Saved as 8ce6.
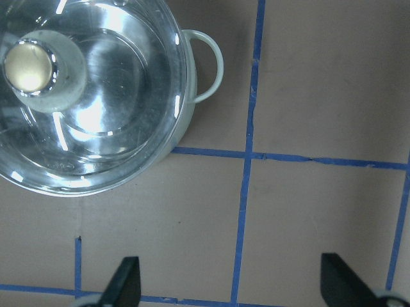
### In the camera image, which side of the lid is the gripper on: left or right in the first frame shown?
right

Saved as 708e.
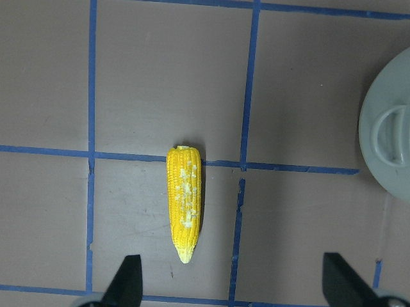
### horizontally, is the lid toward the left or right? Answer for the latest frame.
right

